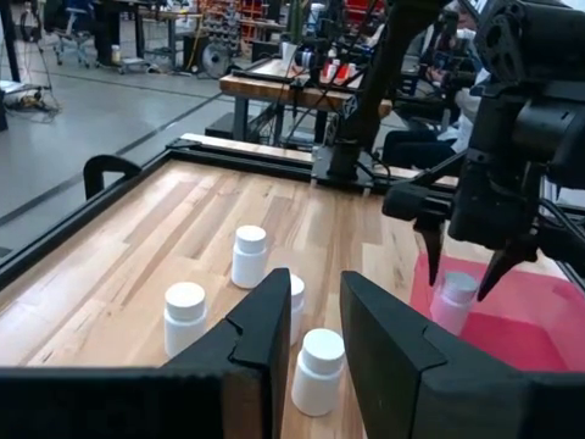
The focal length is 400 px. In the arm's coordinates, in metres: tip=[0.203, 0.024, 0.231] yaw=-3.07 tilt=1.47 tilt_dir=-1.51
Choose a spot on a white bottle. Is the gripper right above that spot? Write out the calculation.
White bottle: at (321, 355)
Where the gripper would land: below the image
Offset right in the image ≈ 0.036 m
Offset up in the image ≈ 0.150 m
Image right, in the arm's axes = (cos(yaw), sin(yaw)) = (cos(-3.07), sin(-3.07)) = (-0.997, -0.072)
Image up, in the arm's axes = (-sin(yaw), cos(yaw)) = (0.072, -0.997)
Move = offset right * image right + offset up * image up = 0.036 * (-0.997, -0.072) + 0.150 * (0.072, -0.997) = (-0.025, -0.152) m
Target = tip + move = (0.203, 0.024) + (-0.025, -0.152) = (0.178, -0.128) m
Distance to move = sqrt((-0.025)^2 + (-0.152)^2) = 0.154 m
Lined up (within 0.02 m)? 0.154 >= 0.02, so no
